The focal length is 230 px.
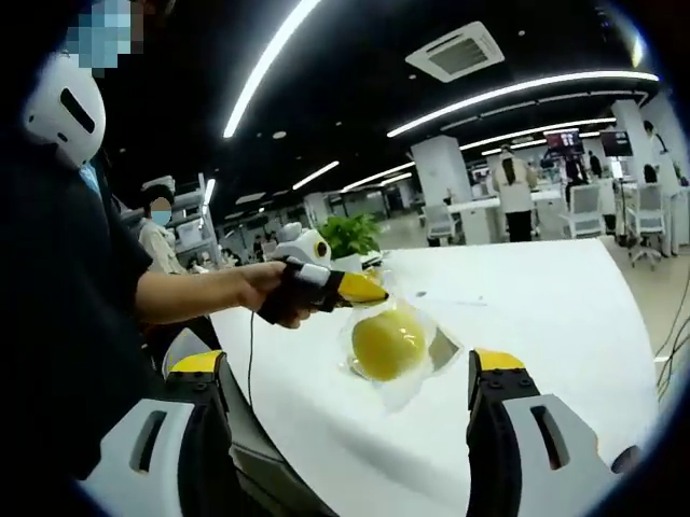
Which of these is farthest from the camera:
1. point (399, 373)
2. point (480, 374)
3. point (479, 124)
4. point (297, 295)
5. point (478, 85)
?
point (479, 124)

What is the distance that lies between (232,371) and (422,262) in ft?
3.037

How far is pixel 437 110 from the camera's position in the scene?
10.458 feet

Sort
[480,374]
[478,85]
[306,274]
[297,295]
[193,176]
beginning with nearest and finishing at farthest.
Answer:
[480,374] < [306,274] < [297,295] < [478,85] < [193,176]

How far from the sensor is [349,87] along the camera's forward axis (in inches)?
102.35

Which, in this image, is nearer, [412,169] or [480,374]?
[480,374]

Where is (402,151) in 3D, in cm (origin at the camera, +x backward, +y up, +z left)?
(-534.2, 267.8, -143.1)

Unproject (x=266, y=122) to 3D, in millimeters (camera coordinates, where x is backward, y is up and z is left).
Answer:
(-2955, 2064, 1246)

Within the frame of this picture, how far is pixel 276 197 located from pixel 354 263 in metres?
5.144

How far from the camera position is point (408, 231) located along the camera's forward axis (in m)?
5.156

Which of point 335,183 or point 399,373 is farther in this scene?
point 335,183

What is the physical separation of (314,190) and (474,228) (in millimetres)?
4029

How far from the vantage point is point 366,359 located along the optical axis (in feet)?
0.690

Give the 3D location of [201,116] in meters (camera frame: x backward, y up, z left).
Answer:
(-2.120, 1.811, 1.911)

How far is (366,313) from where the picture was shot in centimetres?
22.8

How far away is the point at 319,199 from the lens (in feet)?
18.084

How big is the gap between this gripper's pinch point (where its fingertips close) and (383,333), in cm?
8.2

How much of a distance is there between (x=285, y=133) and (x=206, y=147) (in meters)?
1.378

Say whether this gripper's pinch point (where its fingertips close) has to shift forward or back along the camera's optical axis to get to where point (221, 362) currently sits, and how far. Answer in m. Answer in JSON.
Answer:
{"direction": "back", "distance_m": 0.038}

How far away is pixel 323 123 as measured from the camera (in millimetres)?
3488

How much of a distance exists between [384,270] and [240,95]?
233.2 centimetres

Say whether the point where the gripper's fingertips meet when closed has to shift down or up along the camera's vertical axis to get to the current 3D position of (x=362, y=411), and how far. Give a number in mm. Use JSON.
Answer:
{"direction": "down", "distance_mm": 208}

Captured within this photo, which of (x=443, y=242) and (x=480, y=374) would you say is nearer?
(x=480, y=374)

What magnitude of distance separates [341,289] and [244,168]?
4.866m

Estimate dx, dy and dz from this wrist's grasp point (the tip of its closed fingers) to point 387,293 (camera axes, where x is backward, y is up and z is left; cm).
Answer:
(-10.8, 1.5, -3.1)

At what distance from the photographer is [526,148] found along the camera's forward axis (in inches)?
160.53

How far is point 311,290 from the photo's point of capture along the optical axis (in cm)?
26.3
